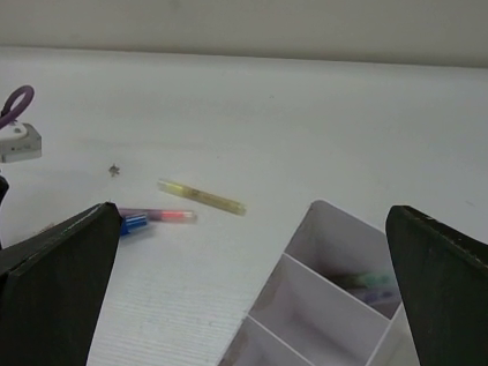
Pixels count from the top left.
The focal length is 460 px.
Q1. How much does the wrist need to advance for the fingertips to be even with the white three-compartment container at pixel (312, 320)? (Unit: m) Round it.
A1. Roughly 0.07 m.

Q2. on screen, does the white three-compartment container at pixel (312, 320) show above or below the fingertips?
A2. Below.

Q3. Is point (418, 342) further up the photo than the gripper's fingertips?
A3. No.

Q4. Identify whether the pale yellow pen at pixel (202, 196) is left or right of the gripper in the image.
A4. Left.

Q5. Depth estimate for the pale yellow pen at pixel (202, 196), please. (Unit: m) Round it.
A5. Roughly 0.54 m.

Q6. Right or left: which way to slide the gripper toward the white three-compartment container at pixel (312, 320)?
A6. Right.

